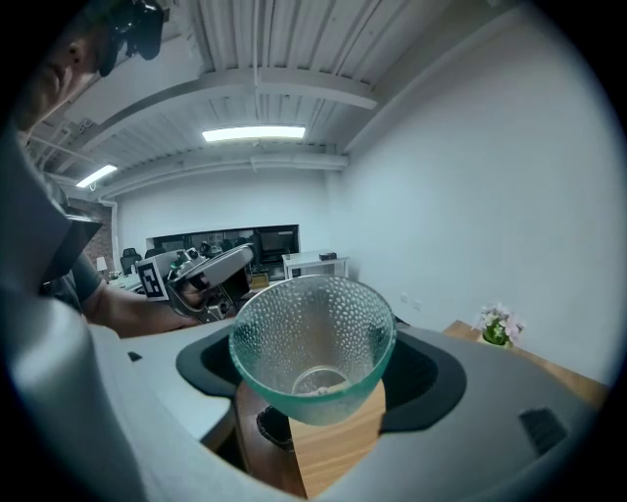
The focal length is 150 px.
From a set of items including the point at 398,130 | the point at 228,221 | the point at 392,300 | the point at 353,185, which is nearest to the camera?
the point at 398,130

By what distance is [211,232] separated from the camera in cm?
272.9

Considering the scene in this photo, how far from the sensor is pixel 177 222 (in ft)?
7.772

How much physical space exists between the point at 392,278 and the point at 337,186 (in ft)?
6.305

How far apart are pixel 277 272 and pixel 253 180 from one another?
201.4cm

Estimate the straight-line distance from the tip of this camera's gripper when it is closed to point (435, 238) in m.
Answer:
1.418

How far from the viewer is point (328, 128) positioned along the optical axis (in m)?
2.020

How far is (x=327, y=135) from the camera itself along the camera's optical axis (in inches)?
87.39

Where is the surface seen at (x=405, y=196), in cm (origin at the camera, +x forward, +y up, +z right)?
(131.7, 52.6, 91.4)

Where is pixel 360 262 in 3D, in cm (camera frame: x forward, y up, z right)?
(234.1, -22.4, 73.6)

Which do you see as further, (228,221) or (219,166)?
(228,221)

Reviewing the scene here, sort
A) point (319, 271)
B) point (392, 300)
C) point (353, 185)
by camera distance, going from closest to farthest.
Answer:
point (392, 300) < point (353, 185) < point (319, 271)

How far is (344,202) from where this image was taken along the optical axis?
258.6 cm

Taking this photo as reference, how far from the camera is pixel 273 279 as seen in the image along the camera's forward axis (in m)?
3.283

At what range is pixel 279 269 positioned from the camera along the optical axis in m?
3.294

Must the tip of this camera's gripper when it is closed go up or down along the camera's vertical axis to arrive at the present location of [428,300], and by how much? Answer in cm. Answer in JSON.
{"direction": "down", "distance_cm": 44.4}

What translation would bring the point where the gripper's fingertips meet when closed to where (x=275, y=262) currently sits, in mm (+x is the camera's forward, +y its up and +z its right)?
(3152, -257, -875)

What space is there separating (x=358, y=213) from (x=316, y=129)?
1.547m

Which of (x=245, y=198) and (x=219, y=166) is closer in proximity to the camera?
(x=219, y=166)

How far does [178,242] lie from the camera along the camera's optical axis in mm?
2575

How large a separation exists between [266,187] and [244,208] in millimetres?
601

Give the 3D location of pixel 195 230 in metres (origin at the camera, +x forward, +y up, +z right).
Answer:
(2.511, 0.358, -2.423)

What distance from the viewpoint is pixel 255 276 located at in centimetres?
294.5

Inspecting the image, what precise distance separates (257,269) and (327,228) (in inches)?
70.46

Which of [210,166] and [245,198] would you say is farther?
[245,198]

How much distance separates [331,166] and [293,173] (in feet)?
2.833

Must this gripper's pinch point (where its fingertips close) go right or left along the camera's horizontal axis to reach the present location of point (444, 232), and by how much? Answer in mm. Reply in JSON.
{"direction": "right", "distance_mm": 1054}
